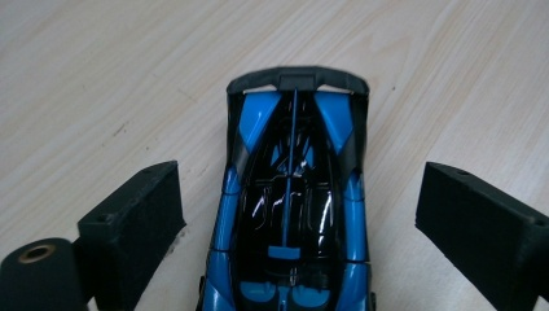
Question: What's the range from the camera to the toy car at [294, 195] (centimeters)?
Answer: about 10.9 cm

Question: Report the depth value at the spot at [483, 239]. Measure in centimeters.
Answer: about 7.0 cm

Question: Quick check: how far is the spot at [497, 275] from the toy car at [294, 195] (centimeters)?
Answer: about 6.4 cm

